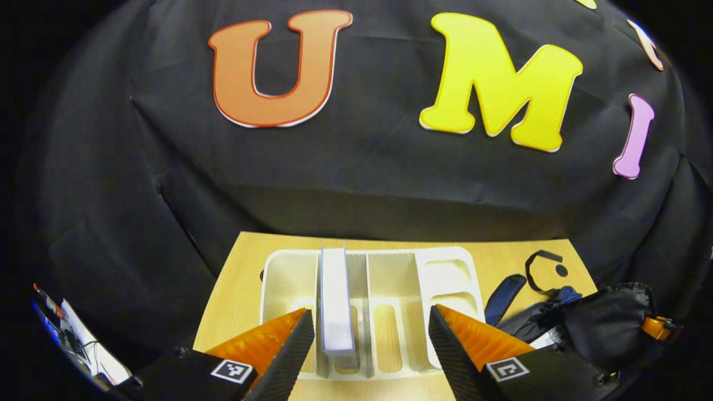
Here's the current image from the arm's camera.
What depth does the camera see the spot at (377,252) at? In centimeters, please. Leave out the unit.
37.4
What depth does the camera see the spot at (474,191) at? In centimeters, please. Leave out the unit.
48.6
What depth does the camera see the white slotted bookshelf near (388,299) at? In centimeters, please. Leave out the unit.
47.1
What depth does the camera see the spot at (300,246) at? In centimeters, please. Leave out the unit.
61.7
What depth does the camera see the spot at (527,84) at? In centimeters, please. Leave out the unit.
30.0
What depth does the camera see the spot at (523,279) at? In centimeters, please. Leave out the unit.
46.8
